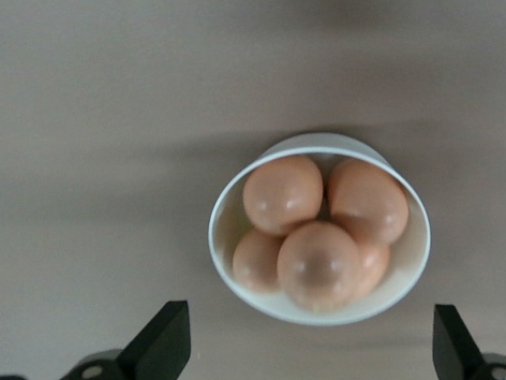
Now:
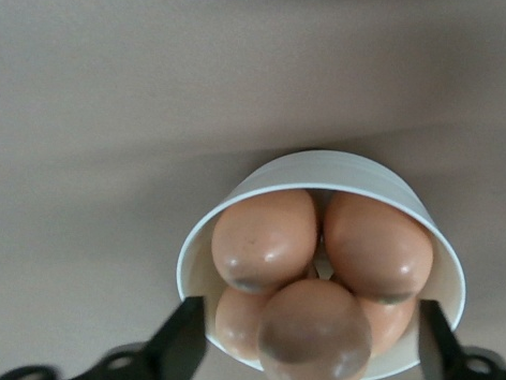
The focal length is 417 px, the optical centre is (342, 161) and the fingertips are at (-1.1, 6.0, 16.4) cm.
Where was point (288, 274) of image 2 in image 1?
[302, 219]
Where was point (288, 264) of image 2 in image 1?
[303, 210]
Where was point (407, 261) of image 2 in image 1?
[391, 213]
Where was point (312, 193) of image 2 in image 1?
[318, 164]
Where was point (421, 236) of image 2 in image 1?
[401, 196]
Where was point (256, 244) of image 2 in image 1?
[280, 193]
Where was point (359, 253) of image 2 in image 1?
[355, 204]
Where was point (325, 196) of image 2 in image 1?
[328, 167]
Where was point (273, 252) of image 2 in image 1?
[292, 201]
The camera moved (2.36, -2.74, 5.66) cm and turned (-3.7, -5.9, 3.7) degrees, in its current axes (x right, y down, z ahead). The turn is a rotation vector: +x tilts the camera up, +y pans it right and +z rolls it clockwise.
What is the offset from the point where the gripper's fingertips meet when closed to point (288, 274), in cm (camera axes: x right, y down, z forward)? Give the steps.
Same point in image 1: (302, 219)
Lens distortion: small
Without the rotation = (302, 219) rotated by (3.7, 5.9, -3.7) degrees = (348, 193)
Parallax in y = 193 − 274 = -81 px
Pixels from centre = 193 − 161 = 32 px
Depth = (focal length × move down − pixels from centre × move ahead) ÷ parallax = (417 × (-2.74) − 32 × 5.66) ÷ (-81) = (-1142.58 − 181.12) ÷ (-81) = -1323.7 ÷ (-81) = 16.3 cm
Right of the camera = (x − centre x) × depth ÷ focal length = (288 − 342) × 16.3 ÷ 417 = -2.1 cm
Down from the camera = (y − centre y) × depth ÷ focal length = (274 − 161) × 16.3 ÷ 417 = 4.4 cm
From the fingertips = (right, down, depth) − fingertips = (-2.1, 4.4, 16.3) − (-1.1, 6.0, 16.4) = (-1.0, -1.6, -0.1) cm
Between the fingers? maybe
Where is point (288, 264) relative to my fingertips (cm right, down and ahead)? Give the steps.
Same point in image 1: (303, 210)
Lens distortion: small
Without the rotation = (303, 210) rotated by (3.7, 5.9, -3.7) degrees = (348, 184)
Parallax in y = 184 − 264 = -80 px
Pixels from centre = 184 − 161 = 23 px
Depth = (focal length × move down − pixels from centre × move ahead) ÷ parallax = (417 × (-2.74) − 23 × 5.66) ÷ (-80) = (-1142.58 − 130.18) ÷ (-80) = -1272.76 ÷ (-80) = 15.9 cm
Right of the camera = (x − centre x) × depth ÷ focal length = (288 − 342) × 15.9 ÷ 417 = -2.1 cm
Down from the camera = (y − centre y) × depth ÷ focal length = (264 − 161) × 15.9 ÷ 417 = 3.9 cm
From the fingertips = (right, down, depth) − fingertips = (-2.1, 3.9, 15.9) − (-1.1, 6.0, 16.4) = (-1.0, -2.1, -0.5) cm
Between the fingers? no
